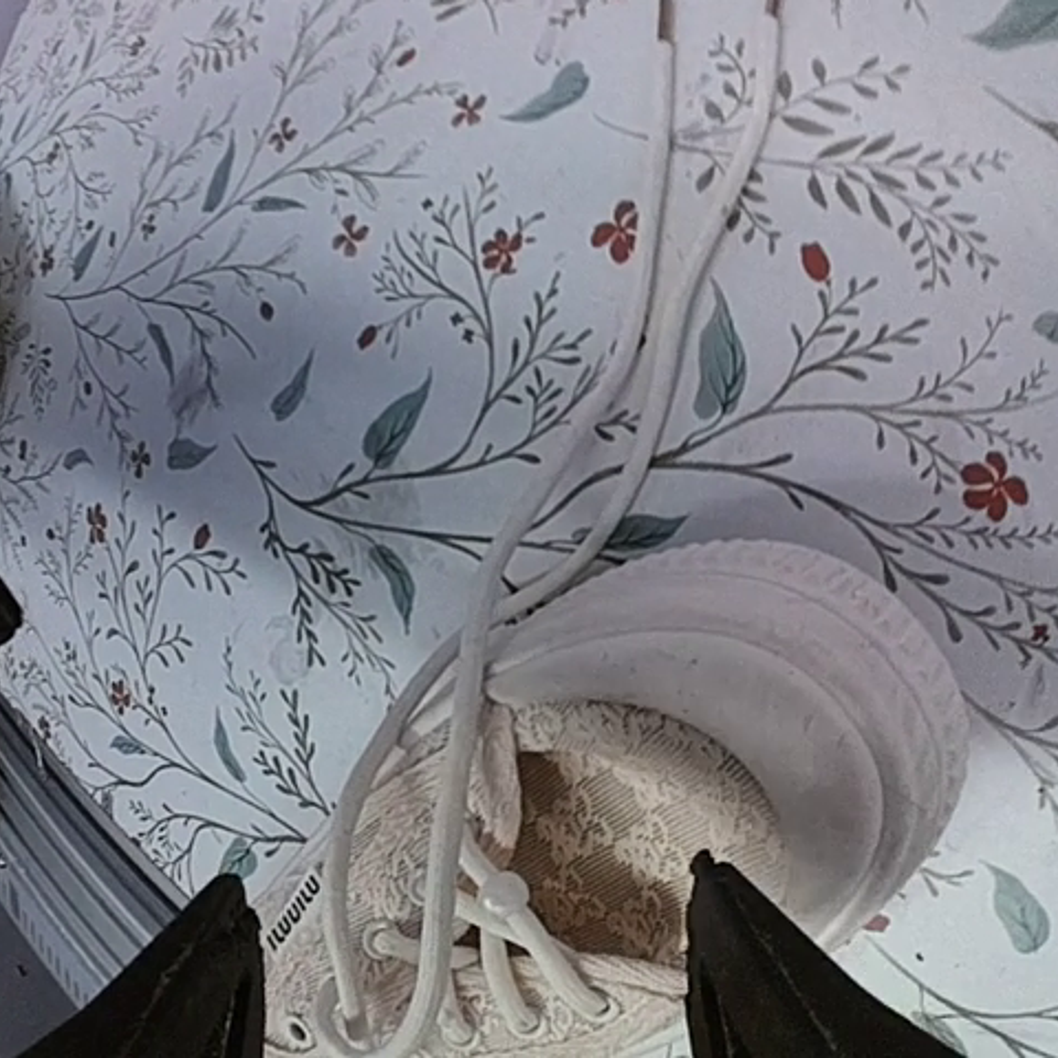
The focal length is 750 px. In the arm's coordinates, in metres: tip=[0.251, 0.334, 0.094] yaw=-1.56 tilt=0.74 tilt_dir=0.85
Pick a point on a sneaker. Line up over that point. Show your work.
Sneaker: pixel (741, 704)
Going straight down, the gripper lands at: (625, 797)
Offset right in the image: about 0.026 m
Offset up in the image: about 0.024 m
Image right, in the arm's axes = (cos(yaw), sin(yaw)) = (cos(-1.56), sin(-1.56)) = (0.011, -1.000)
Image up, in the arm's axes = (-sin(yaw), cos(yaw)) = (1.000, 0.011)
Move = offset right * image right + offset up * image up = 0.026 * (0.011, -1.000) + 0.024 * (1.000, 0.011) = (0.024, -0.026) m
Goal = tip + move = (0.251, 0.334) + (0.024, -0.026) = (0.275, 0.308) m
Length of the move = sqrt(0.024^2 + (-0.026)^2) = 0.035 m
Lined up before the move (within 0.02 m)? 0.035 >= 0.02, so no
